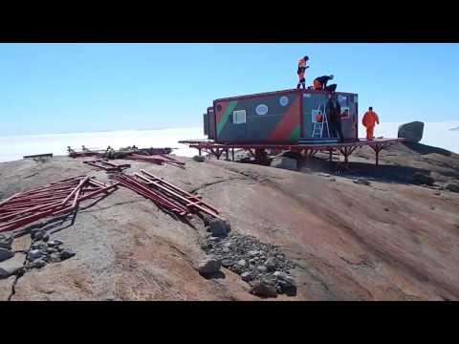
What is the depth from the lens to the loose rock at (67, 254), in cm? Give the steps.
Opposite edges: (59, 257), (74, 252)
Physical span across the view ≈ 22.4 cm
Span in the image = √((74 - 59)² + (257 - 252)²) = 16 px
Focal length ≈ 370 px
Depth = focal length × physical span / span in the image = 370 × 22.4 / 16 = 518.0 cm
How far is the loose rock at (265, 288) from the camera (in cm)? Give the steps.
Opposite edges: (250, 285), (277, 294)
Physical span across the view ≈ 38.9 cm
Span in the image = √((277 - 250)² + (294 - 285)²) = 28 px
Depth = focal length × physical span / span in the image = 370 × 38.9 / 28 = 514.0 cm
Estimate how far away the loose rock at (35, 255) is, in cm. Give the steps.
Opposite edges: (26, 258), (43, 251)
Physical span across the view ≈ 25.3 cm
Span in the image = √((43 - 26)² + (258 - 251)²) = 18 px
Depth = focal length × physical span / span in the image = 370 × 25.3 / 18 = 520.1 cm
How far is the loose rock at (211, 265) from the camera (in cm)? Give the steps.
Opposite edges: (197, 267), (221, 264)
Physical span across the view ≈ 35.0 cm
Span in the image = √((221 - 197)² + (267 - 264)²) = 24 px
Depth = focal length × physical span / span in the image = 370 × 35.0 / 24 = 539.6 cm
